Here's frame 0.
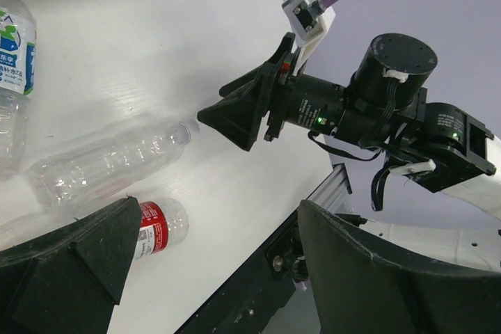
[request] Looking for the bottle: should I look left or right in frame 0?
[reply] left
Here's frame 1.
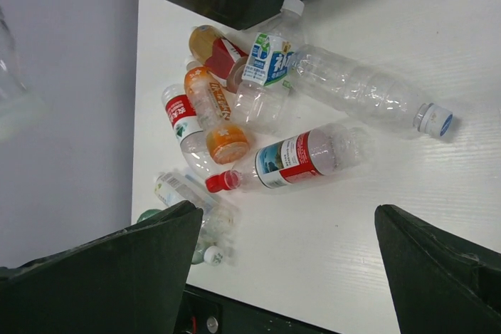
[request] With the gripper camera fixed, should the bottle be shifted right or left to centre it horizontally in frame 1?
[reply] left
